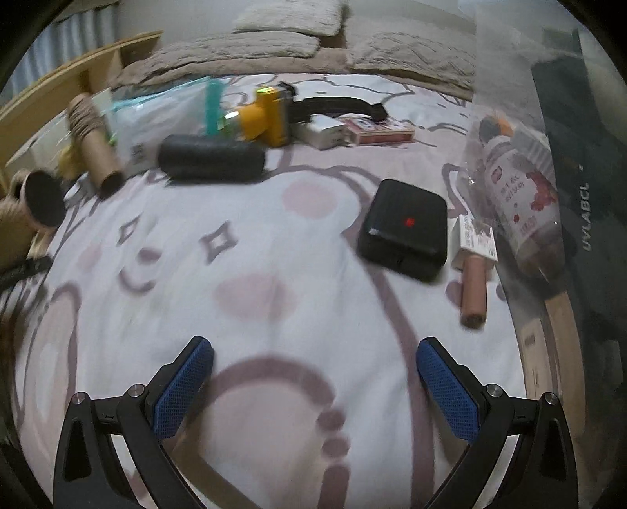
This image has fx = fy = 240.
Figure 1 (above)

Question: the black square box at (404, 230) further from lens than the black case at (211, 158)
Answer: No.

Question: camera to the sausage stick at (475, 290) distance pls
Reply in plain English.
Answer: The distance between the lens and the sausage stick at (475, 290) is 4.8 inches.

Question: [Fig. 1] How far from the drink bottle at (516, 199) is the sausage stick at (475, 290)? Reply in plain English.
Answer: The distance separating the sausage stick at (475, 290) and the drink bottle at (516, 199) is roughly 2.9 inches.

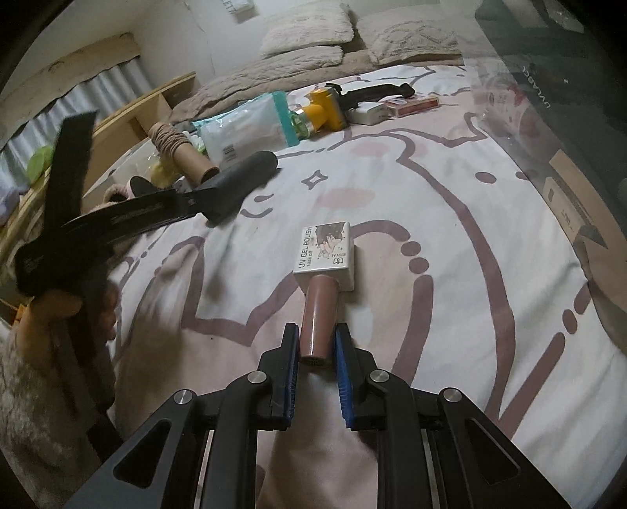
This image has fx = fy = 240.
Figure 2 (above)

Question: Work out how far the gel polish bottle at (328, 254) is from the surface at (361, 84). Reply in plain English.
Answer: The segment joining the gel polish bottle at (328, 254) and the surface at (361, 84) has a length of 23.1 inches.

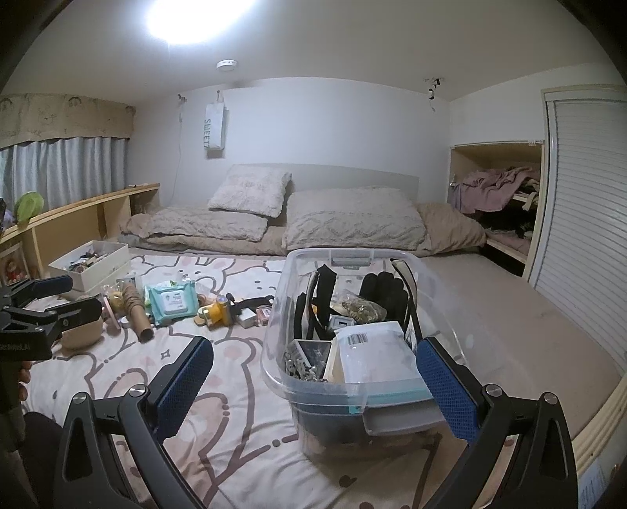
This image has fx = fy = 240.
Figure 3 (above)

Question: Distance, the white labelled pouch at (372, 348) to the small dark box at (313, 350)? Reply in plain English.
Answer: The vector from the white labelled pouch at (372, 348) to the small dark box at (313, 350) has a length of 2.8 inches.

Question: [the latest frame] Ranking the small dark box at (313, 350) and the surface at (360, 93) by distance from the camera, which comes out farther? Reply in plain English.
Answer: Seen from the camera, of the small dark box at (313, 350) and the surface at (360, 93) the further one is the surface at (360, 93).

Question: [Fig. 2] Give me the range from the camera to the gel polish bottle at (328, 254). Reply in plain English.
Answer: The distance between the camera and the gel polish bottle at (328, 254) comes out to 5.1 inches.

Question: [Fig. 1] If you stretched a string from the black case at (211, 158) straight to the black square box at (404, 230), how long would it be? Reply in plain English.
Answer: The black square box at (404, 230) lies at a distance from the black case at (211, 158) of about 6.6 inches.

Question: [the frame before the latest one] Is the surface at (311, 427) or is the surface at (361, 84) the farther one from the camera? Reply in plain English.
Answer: Between the surface at (361, 84) and the surface at (311, 427), the one that lies farther from the camera is the surface at (361, 84).

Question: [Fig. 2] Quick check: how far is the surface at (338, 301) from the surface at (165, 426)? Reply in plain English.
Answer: The surface at (165, 426) lies at a distance from the surface at (338, 301) of about 3.8 inches.

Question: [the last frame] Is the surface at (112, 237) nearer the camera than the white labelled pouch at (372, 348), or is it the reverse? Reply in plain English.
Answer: Of the surface at (112, 237) and the white labelled pouch at (372, 348), nearest the camera position is the white labelled pouch at (372, 348).

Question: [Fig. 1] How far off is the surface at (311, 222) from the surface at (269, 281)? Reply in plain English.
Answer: As the crow flies, the surface at (269, 281) to the surface at (311, 222) is 2.1 inches.

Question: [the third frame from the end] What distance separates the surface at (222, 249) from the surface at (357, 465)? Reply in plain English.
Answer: The surface at (222, 249) and the surface at (357, 465) sit about 5.7 inches from each other.

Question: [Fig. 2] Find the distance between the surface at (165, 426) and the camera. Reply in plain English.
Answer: The scene depth at the surface at (165, 426) is 2.0 inches.

